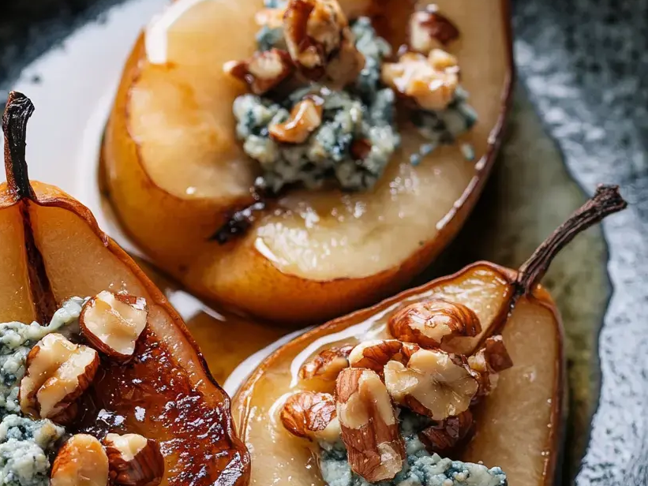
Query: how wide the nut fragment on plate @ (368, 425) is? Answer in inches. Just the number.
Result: 0.4
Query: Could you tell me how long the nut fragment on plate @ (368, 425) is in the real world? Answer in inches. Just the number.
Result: 0.8
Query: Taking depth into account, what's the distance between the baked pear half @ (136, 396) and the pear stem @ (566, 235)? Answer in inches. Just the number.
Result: 3.4
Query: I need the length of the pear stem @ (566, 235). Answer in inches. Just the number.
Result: 1.2
